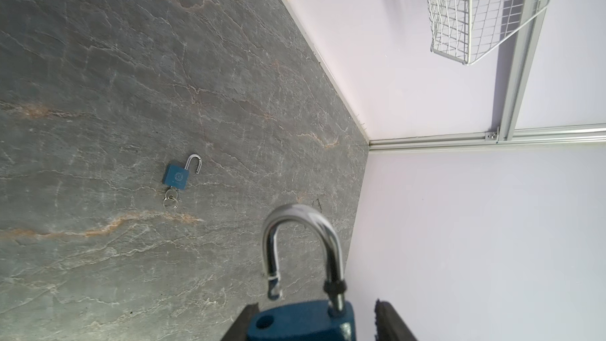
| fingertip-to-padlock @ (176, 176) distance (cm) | 26.4 |
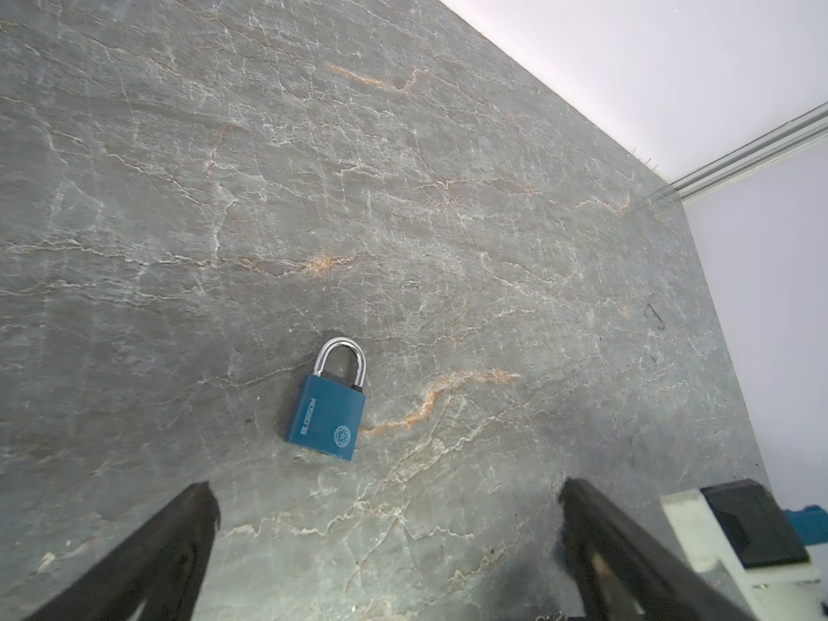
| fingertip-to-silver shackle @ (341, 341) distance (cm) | 12.4 |
